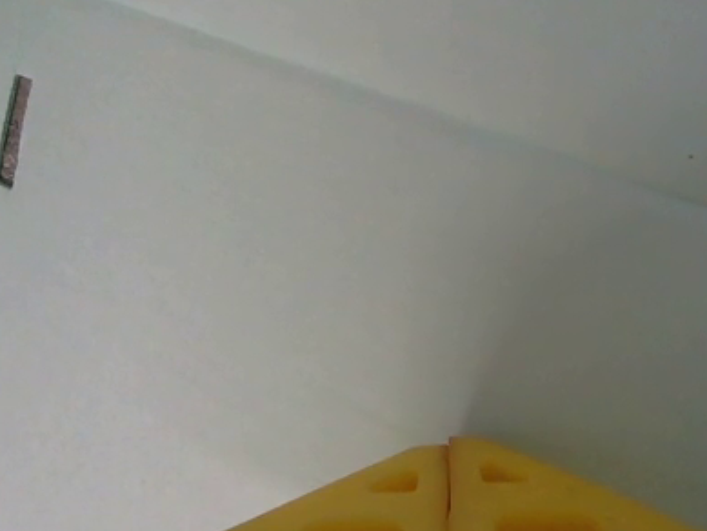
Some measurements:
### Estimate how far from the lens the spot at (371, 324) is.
roughly 0.103 meters

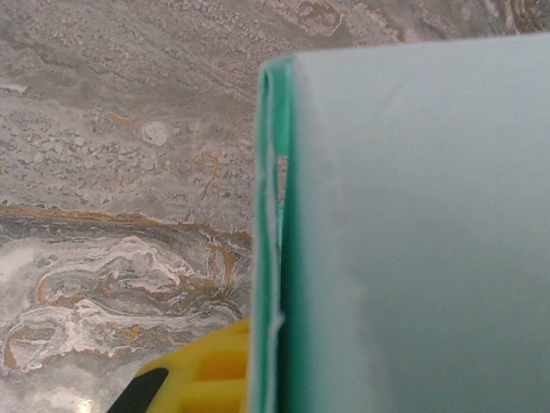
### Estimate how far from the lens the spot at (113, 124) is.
roughly 0.138 meters

